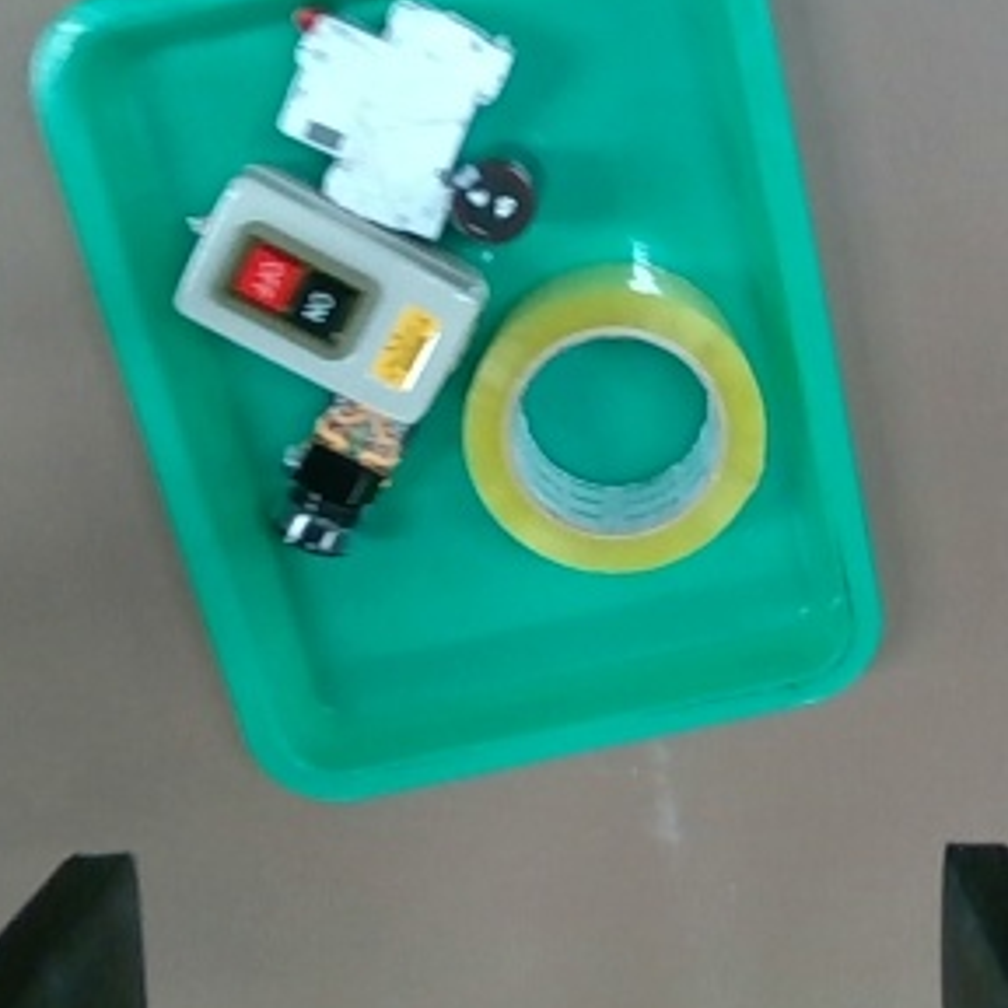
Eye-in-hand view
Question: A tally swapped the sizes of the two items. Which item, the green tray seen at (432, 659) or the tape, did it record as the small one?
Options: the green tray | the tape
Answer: the green tray

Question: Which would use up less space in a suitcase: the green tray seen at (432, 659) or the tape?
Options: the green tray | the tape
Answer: the tape

